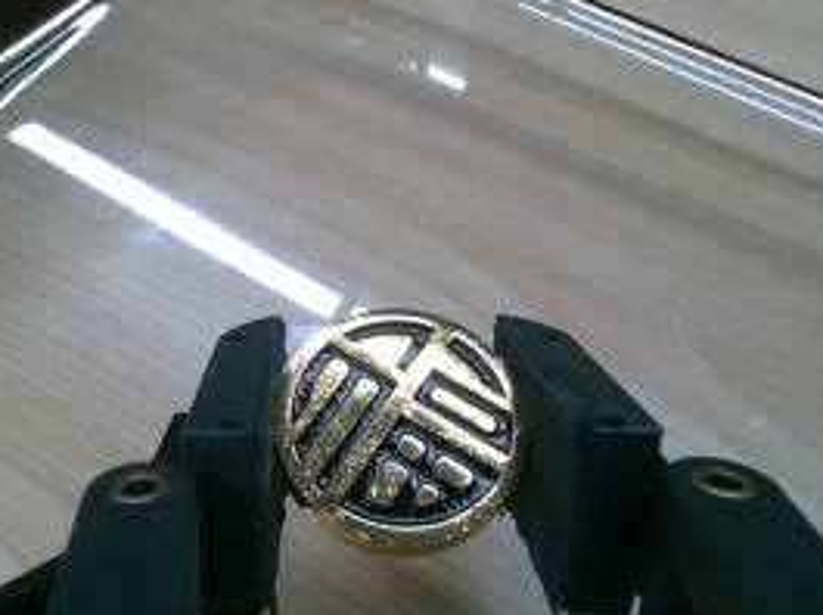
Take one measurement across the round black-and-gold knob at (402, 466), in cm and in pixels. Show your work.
True size ~ 3.2 cm
Opposite edges: (402, 312), (402, 551)
Size in the image = 551 - 312 = 239 px
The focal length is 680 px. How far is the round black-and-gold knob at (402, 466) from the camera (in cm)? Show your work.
Depth = focal length * true size / size in the image = 680 * 3.2 / 239 = 9.1 cm
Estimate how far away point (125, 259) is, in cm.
16.5
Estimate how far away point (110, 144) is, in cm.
18.6
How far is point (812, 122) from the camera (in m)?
0.188
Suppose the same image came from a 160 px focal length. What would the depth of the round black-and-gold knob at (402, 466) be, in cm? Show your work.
Depth = focal length * true size / size in the image = 160 * 3.2 / 239 = 2.1 cm
